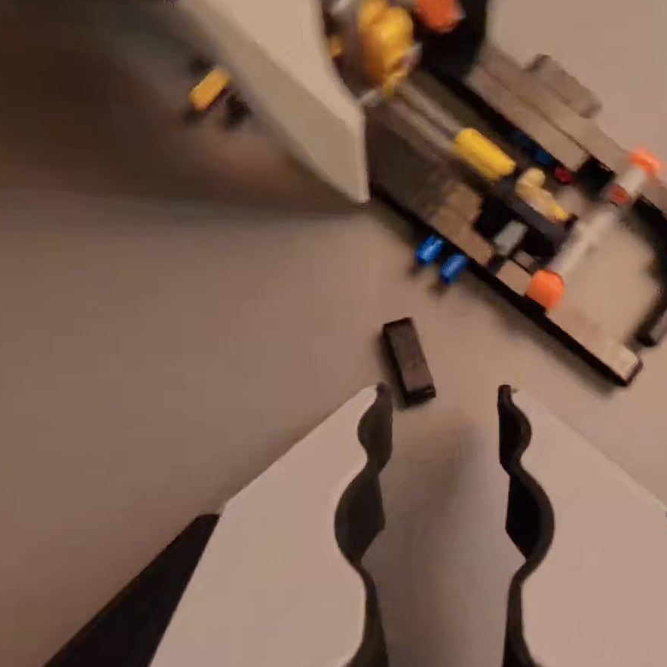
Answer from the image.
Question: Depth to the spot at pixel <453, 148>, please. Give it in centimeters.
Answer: It's roughly 18.3 centimeters from the lens.

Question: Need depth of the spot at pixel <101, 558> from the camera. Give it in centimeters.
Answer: Its depth is about 15.8 centimeters.

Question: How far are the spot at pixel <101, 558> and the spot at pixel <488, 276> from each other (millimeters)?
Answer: Best guess: 125 millimeters.

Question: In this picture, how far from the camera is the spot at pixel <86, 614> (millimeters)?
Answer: About 153 millimeters from the camera.

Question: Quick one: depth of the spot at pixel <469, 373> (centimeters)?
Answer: 16.8 centimeters, roughly.

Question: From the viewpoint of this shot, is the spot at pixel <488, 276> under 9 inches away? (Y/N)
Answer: Y

